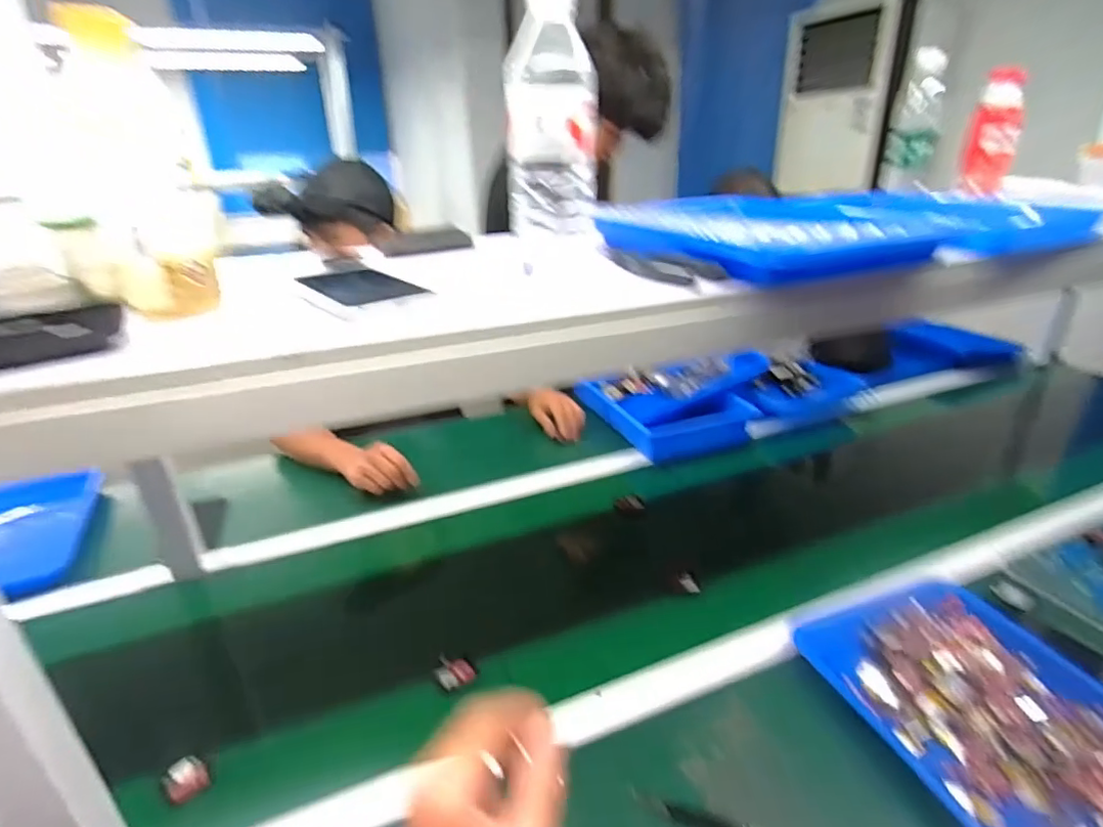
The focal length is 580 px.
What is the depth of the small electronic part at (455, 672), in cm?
64.3
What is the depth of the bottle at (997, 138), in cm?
96.4
